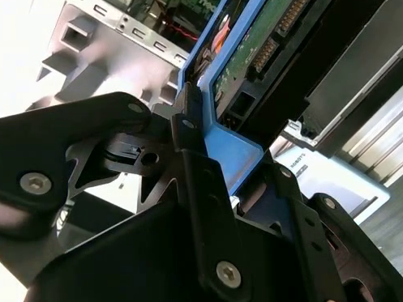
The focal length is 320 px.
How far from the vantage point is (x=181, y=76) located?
22.4cm

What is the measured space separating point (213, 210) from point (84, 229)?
1301 millimetres

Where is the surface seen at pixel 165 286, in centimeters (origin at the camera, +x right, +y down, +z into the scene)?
(-0.8, 2.8, 6.7)

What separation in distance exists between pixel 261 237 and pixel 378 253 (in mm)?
45

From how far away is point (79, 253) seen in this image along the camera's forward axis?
65mm

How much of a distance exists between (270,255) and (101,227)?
50.74 inches

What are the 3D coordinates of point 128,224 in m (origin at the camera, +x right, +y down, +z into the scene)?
(-0.017, 0.017, 0.076)

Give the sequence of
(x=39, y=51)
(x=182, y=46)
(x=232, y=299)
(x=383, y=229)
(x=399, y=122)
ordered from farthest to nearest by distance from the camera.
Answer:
(x=383, y=229), (x=399, y=122), (x=39, y=51), (x=182, y=46), (x=232, y=299)

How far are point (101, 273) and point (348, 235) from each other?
0.276 ft

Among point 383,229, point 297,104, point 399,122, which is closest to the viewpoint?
point 297,104

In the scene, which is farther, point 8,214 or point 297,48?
point 297,48

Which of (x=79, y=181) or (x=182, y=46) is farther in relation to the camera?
(x=182, y=46)

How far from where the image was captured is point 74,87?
39.0 cm

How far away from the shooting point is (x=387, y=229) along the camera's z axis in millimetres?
1788

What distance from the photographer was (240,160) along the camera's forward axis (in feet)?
0.432

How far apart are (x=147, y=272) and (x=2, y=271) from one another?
3.0cm

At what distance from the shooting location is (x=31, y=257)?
0.223 ft

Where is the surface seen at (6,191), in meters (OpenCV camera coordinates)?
(-0.041, 0.008, 0.066)

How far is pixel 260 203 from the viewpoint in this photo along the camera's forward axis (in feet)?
0.413

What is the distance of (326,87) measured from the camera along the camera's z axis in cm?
39.9

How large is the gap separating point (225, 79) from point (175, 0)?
31.5 centimetres

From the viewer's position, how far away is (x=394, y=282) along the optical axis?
96 millimetres

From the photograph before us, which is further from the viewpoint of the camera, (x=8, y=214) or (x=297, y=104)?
(x=297, y=104)
